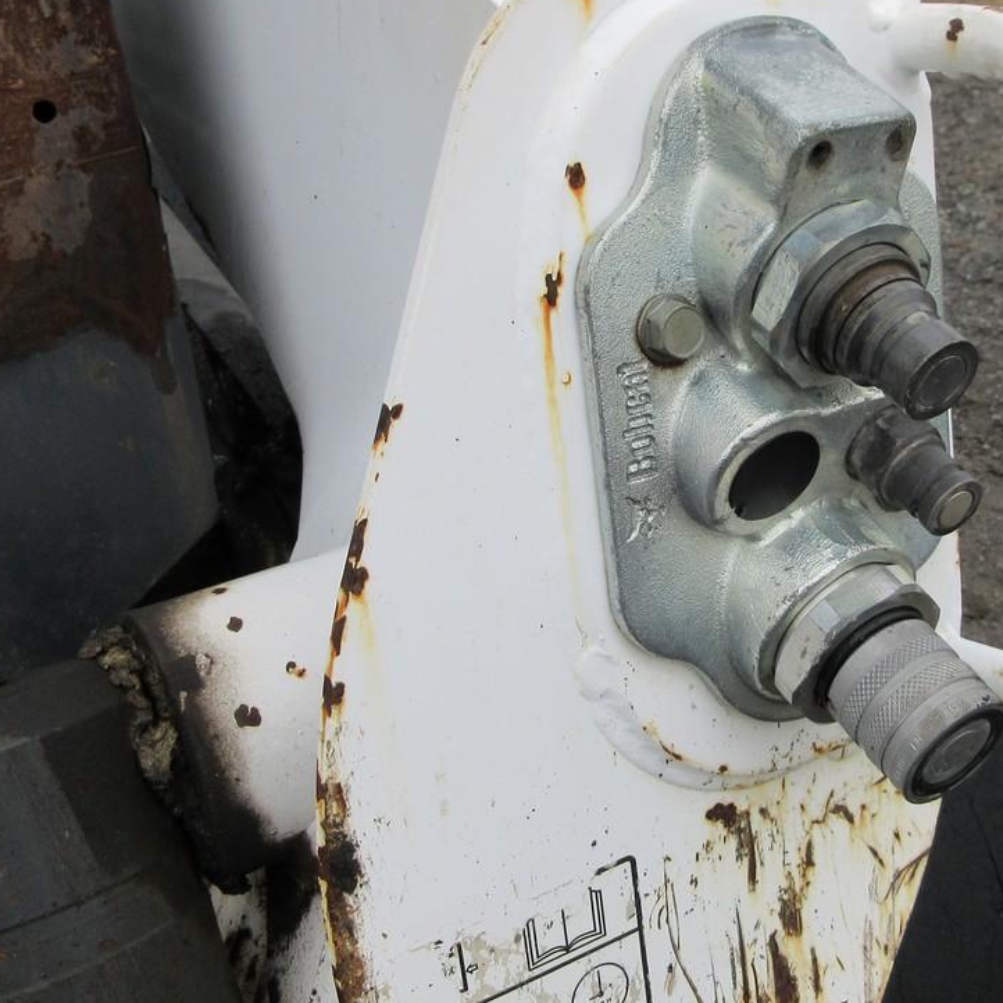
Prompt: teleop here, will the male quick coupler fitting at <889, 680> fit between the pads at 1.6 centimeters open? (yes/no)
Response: No.

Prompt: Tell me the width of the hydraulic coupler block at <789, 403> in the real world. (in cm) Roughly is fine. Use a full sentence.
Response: To grasp the hydraulic coupler block at <789, 403>, the gripper must open about 11 centimeters.

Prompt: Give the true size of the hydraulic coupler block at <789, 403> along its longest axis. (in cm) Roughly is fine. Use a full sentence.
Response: From one end to the other, the hydraulic coupler block at <789, 403> is roughly 23 centimeters.

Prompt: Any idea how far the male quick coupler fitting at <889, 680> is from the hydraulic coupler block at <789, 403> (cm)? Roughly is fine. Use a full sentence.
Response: The hydraulic coupler block at <789, 403> lies at a distance from the male quick coupler fitting at <889, 680> of about 9 centimeters.

